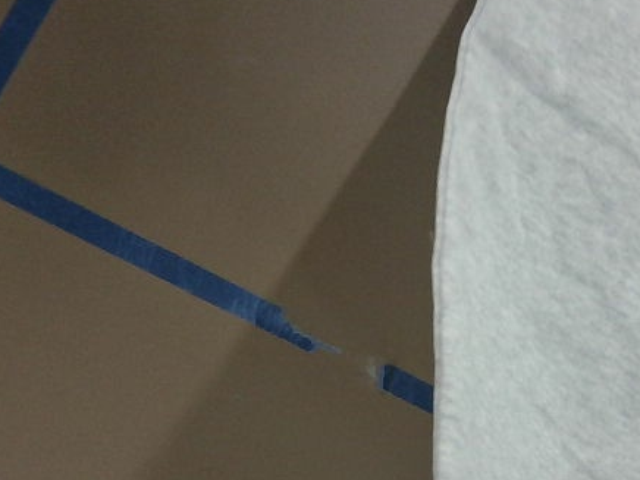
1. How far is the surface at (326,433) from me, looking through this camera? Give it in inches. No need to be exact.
approx. 10 in
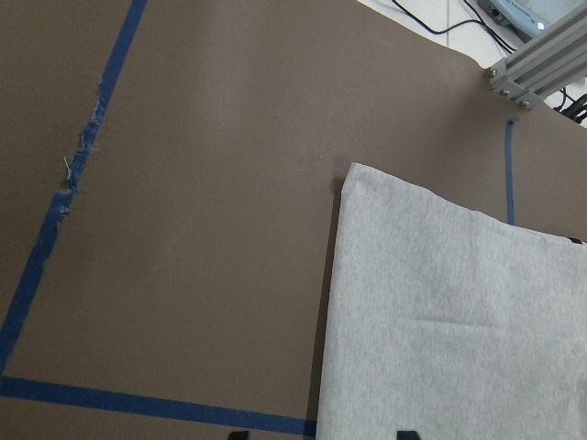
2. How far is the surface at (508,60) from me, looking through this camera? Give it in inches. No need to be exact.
approx. 18 in
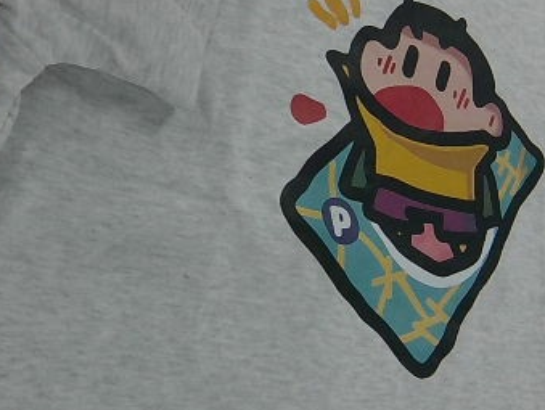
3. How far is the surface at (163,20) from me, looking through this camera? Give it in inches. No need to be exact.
approx. 12 in
